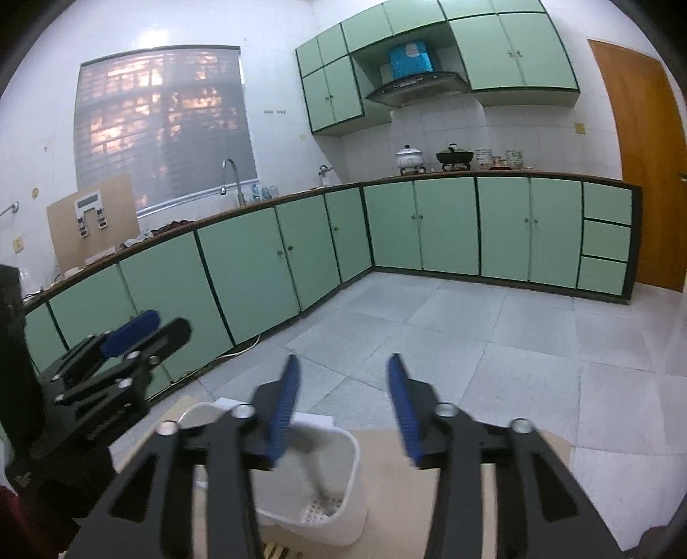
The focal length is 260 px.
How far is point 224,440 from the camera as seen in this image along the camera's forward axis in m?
0.067

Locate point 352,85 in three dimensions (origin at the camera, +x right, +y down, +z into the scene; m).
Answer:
(0.072, -1.748, 1.722)

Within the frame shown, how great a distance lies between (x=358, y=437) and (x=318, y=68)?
2743 mm

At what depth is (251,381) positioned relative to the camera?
3.911 feet

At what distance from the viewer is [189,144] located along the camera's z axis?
1431 mm

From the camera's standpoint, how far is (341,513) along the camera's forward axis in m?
0.106

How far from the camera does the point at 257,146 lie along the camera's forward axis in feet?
6.063

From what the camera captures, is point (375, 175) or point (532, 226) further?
point (375, 175)

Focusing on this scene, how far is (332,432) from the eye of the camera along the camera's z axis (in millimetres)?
160

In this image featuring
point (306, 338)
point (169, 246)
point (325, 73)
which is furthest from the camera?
point (325, 73)

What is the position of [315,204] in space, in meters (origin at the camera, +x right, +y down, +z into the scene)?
(-0.189, -0.594, 1.708)

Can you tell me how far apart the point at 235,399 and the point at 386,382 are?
694 mm

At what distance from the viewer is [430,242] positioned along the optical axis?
187.0 centimetres

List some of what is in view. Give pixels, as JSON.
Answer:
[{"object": "blurred grey utensil", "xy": [319, 478]}]

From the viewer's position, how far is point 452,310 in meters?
1.473

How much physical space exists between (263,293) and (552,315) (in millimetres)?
1696

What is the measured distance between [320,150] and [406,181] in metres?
1.086

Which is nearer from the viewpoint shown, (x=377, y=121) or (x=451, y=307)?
(x=451, y=307)
